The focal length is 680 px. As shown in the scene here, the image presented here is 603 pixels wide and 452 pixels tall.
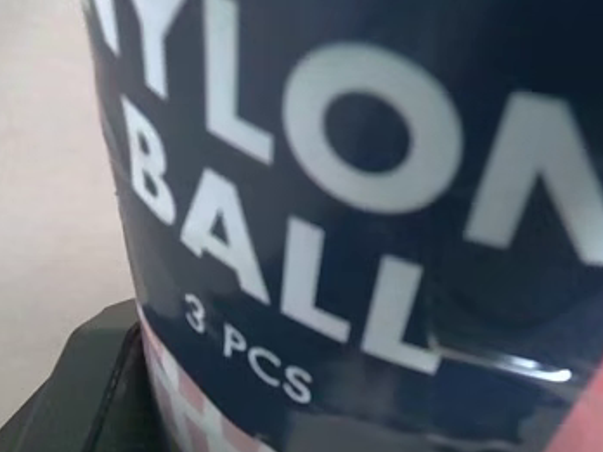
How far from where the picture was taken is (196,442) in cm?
6.3

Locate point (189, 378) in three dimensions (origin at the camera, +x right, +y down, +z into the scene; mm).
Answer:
(-10, 13, 58)

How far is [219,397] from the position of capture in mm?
57

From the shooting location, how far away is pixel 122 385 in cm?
6.6

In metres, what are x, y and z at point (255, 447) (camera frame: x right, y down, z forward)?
(-0.004, 0.019, 0.057)

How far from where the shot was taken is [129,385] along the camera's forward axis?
0.219 feet

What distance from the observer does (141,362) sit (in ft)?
0.230

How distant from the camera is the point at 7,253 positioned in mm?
125

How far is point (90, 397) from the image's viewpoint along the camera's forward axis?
64 millimetres

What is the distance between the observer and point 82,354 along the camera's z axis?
6.8 cm

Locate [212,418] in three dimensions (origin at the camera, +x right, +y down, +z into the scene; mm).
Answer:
(-8, 17, 59)

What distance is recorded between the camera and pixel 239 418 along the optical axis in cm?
5.6
